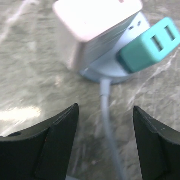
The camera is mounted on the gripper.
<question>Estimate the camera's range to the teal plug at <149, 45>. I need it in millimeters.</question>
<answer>107 mm or so.</answer>
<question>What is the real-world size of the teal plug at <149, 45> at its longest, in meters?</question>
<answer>My estimate is 0.06 m.</answer>
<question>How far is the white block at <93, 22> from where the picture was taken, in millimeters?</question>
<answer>Depth: 84 mm.</answer>
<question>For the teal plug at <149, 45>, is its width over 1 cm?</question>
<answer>yes</answer>
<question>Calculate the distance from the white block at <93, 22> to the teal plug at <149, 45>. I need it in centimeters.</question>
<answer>~4 cm</answer>
